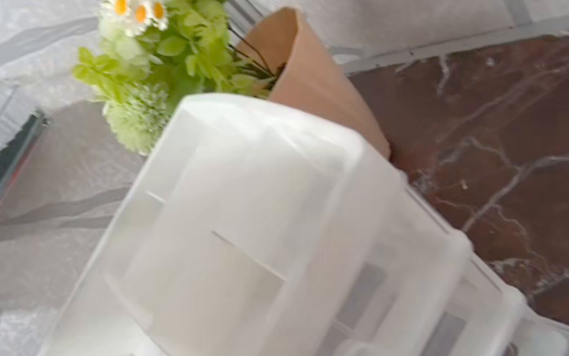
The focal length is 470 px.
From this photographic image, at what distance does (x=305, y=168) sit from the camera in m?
0.260

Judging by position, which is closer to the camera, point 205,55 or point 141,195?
point 141,195

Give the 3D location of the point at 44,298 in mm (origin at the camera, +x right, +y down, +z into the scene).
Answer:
(-386, 178, 695)

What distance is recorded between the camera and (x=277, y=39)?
56.4 cm

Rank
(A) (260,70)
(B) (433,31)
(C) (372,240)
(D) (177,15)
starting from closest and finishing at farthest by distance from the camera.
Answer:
1. (C) (372,240)
2. (D) (177,15)
3. (A) (260,70)
4. (B) (433,31)

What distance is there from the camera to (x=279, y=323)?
207mm

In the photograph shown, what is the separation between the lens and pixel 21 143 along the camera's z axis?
0.587 metres

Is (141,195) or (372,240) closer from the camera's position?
(372,240)

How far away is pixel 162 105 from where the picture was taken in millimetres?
423

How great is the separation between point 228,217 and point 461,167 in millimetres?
321

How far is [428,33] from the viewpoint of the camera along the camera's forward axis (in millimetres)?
668

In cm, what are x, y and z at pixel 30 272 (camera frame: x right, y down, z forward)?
(-39.9, 13.6, 68.3)

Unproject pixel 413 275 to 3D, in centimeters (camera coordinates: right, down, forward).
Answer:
(6.9, 5.1, 26.2)

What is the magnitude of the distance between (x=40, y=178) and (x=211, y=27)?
45.5cm

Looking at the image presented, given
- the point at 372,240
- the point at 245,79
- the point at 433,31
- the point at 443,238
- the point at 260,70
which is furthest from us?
the point at 433,31

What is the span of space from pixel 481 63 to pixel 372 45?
0.721 feet

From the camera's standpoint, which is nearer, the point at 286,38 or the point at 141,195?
the point at 141,195

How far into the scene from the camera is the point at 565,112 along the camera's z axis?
1.476 ft

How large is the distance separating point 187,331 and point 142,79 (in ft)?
0.842

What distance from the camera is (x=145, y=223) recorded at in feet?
1.085

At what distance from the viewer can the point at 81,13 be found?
0.710 meters

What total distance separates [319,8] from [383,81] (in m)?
0.150

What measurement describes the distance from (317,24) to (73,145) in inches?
16.24
